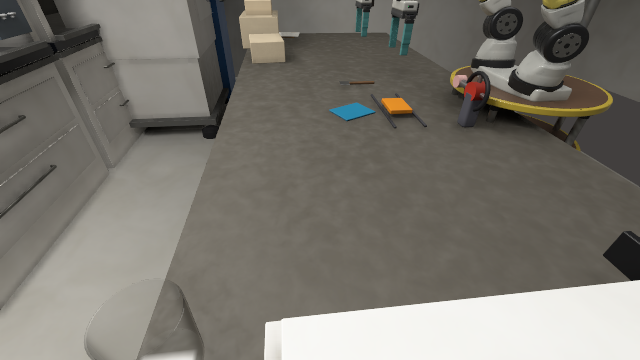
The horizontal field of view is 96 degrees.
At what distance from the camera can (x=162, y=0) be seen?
2073 millimetres

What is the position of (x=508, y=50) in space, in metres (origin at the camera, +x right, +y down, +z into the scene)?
(0.776, -0.533, 1.202)

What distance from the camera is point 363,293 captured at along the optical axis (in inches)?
20.99

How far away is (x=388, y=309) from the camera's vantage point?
297mm

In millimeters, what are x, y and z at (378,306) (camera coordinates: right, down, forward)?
(103, 222, 513)

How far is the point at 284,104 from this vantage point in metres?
1.256

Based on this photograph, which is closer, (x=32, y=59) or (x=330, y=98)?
(x=330, y=98)

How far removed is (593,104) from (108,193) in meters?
2.642

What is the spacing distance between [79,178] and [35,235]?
462mm

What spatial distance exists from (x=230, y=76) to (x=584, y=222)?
130.83 inches

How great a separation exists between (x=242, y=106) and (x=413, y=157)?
2.417 feet

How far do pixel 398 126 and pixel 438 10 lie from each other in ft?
12.360

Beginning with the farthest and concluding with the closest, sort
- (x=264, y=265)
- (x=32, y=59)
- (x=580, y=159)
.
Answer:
(x=32, y=59) → (x=580, y=159) → (x=264, y=265)

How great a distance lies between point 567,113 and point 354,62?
1.155 m

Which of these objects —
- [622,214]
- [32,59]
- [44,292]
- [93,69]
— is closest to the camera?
[622,214]

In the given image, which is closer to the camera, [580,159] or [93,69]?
[580,159]

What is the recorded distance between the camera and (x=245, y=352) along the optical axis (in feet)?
1.475

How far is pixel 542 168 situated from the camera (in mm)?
875

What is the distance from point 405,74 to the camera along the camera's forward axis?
1.629 meters

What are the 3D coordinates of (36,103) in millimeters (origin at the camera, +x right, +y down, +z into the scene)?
(-1537, -415, 1582)

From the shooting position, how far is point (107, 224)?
1.775 m

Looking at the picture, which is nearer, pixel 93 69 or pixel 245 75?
pixel 245 75

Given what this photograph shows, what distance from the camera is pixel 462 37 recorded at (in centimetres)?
419.0
